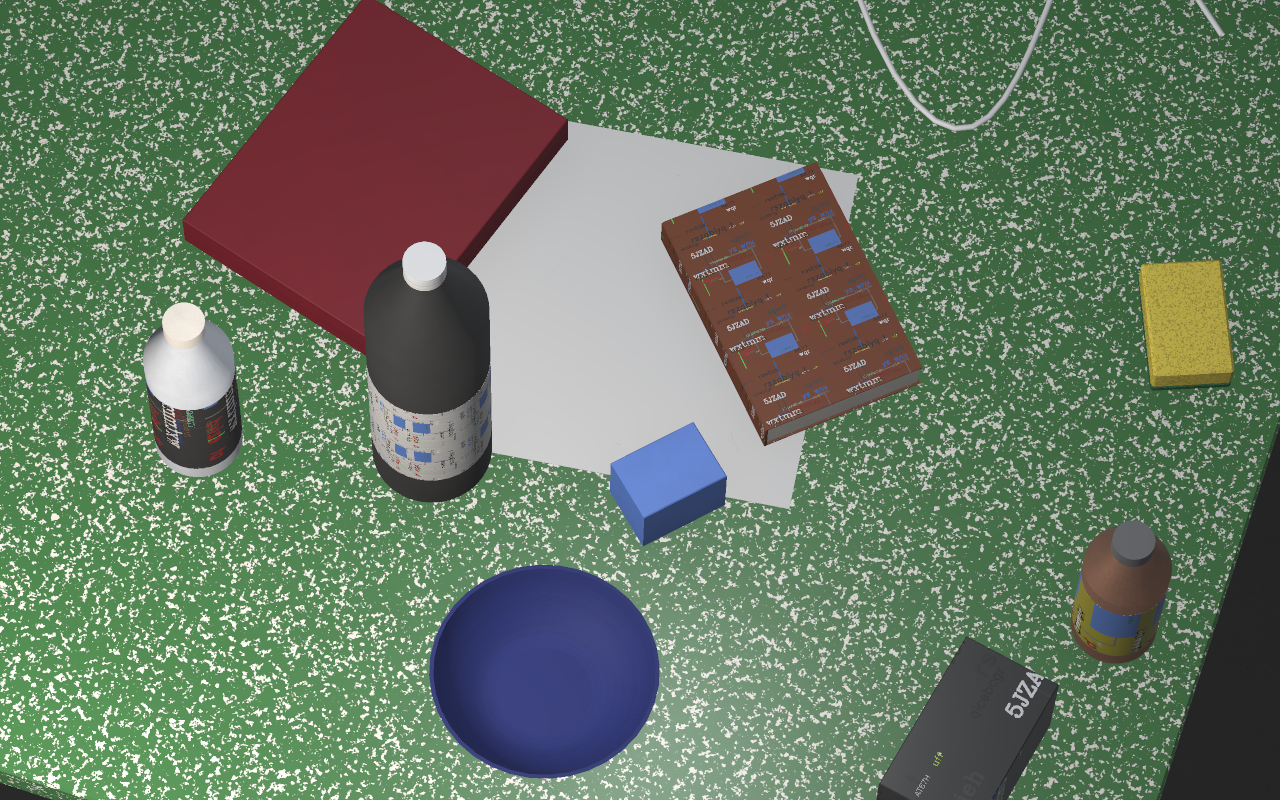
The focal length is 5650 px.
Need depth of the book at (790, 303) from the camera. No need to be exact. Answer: approx. 14 ft
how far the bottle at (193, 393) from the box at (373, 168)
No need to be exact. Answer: approx. 1 ft
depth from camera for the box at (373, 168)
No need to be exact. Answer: approx. 14 ft
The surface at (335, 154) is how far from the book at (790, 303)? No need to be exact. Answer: approx. 1 ft
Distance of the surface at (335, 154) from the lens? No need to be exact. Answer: approx. 14 ft
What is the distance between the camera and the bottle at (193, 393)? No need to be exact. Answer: approx. 13 ft
